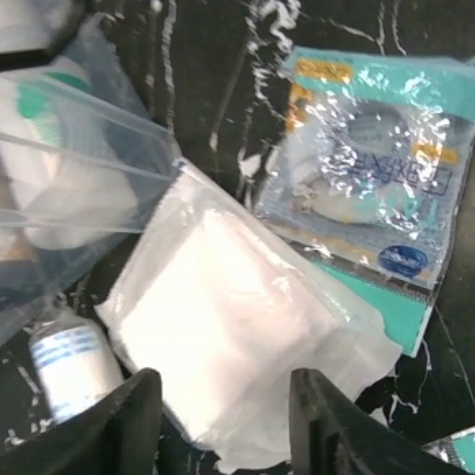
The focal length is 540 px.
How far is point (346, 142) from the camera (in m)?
0.180
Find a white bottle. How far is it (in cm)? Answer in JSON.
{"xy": [75, 361], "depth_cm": 22.8}
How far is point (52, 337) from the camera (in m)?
0.229
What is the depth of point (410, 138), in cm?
17.2
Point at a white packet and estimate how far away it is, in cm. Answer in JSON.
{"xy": [214, 306], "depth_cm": 20.7}
